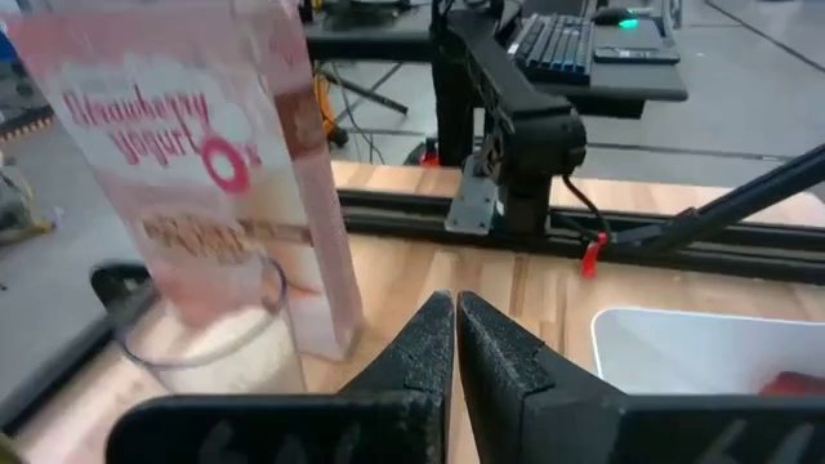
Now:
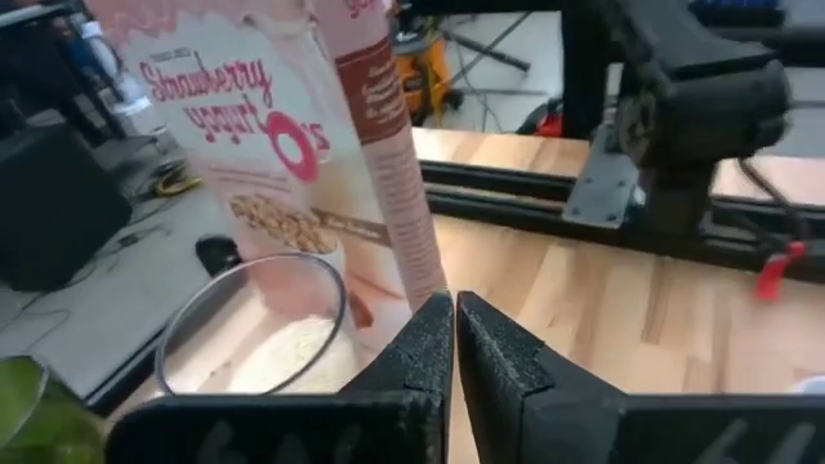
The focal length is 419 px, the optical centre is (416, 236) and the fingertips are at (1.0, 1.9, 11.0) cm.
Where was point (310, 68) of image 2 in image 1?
[250, 100]
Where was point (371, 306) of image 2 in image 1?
[291, 302]
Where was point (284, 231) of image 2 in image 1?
[204, 244]
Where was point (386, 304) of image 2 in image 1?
[302, 300]
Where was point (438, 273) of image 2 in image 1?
[350, 272]
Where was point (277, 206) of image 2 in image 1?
[200, 221]
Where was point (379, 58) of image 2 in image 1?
[307, 94]
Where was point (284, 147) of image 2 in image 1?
[216, 166]
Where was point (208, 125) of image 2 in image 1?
[134, 148]
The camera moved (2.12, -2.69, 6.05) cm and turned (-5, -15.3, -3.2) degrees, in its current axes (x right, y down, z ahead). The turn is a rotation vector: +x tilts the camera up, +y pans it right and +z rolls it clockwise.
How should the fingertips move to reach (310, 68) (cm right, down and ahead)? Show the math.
Match in image 1: (250, 100)
Lens distortion: small
Corrected for the turn = (250, 100) rotated by (5, 15.3, 3.2) degrees = (375, 63)
Disparity in x = 375 − 310 = 65 px
Pixels from centre = 375 − 416 = -41 px
Depth = (focal length × move right − pixels from centre × move ahead) ÷ disparity = (419 × 2.12 − (-41) × 6.05) ÷ 65 = (888.28 − (-248.05)) ÷ 65 = 1136.33 ÷ 65 = 17.5 cm
Right of the camera = (x − centre x) × depth ÷ focal length = (310 − 416) × 17.5 ÷ 419 = -4.4 cm
Down from the camera = (y − centre y) × depth ÷ focal length = (68 − 236) × 17.5 ÷ 419 = -7.0 cm
Offset = (right, down, depth) − fingertips = (-4.4, -7.0, 17.5) − (1.0, 1.9, 11.0) = (-5.4, -8.9, 6.5) cm
Would the fingertips close on that exact spot? no
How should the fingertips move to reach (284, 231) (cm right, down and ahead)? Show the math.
Match in image 1: (204, 244)
Lens distortion: small
Corrected for the turn = (204, 244) rotated by (5, 15.3, 3.2) degrees = (331, 200)
Disparity in x = 331 − 284 = 47 px
Pixels from centre = 331 − 416 = -85 px
Depth = (focal length × move right − pixels from centre × move ahead) ÷ disparity = (419 × 2.12 − (-85) × 6.05) ÷ 47 = (888.28 − (-514.25)) ÷ 47 = 1402.53 ÷ 47 = 29.8 cm
Right of the camera = (x − centre x) × depth ÷ focal length = (284 − 416) × 29.8 ÷ 419 = -9.4 cm
Down from the camera = (y − centre y) × depth ÷ focal length = (231 − 236) × 29.8 ÷ 419 = -0.4 cm
Offset = (right, down, depth) − fingertips = (-9.4, -0.4, 29.8) − (1.0, 1.9, 11.0) = (-10.4, -2.3, 18.8) cm
Would the fingertips close on that exact spot? no
